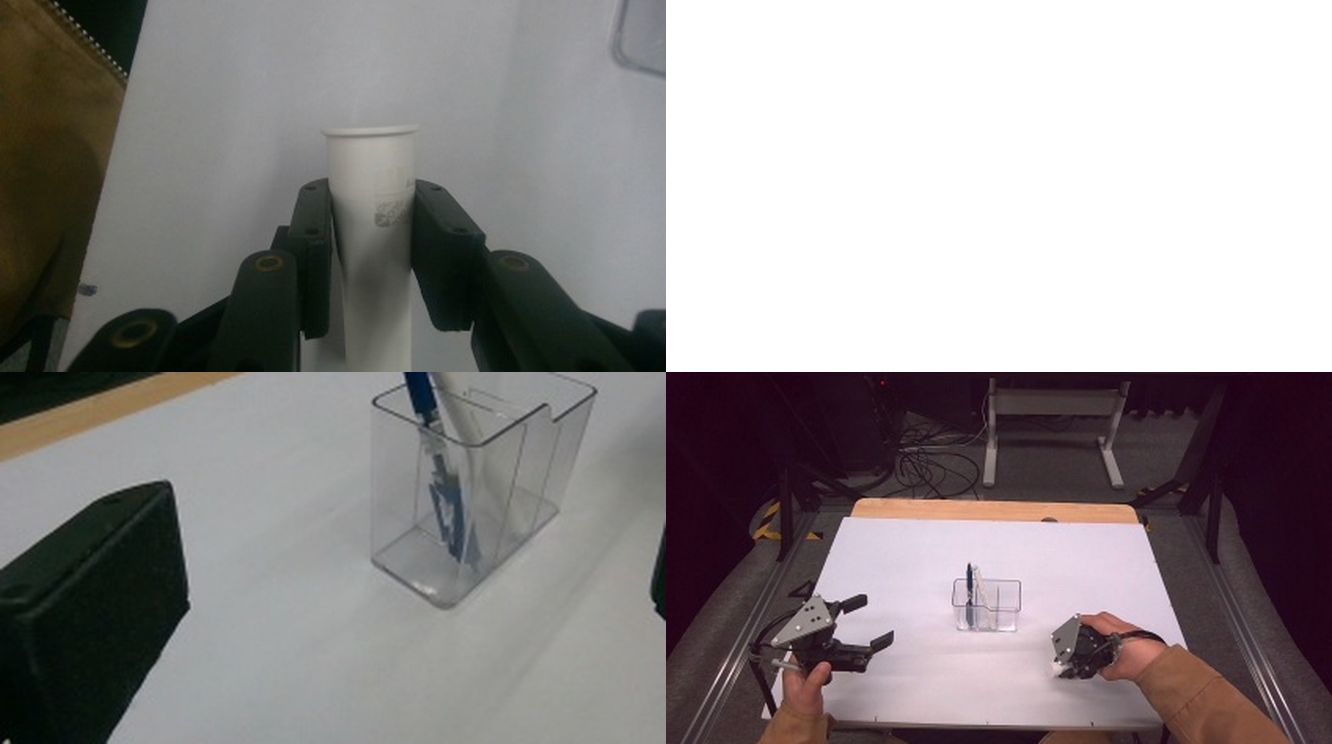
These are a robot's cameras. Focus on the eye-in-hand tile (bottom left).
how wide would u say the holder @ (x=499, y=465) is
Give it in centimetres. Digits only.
15
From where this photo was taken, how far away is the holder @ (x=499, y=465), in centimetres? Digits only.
24
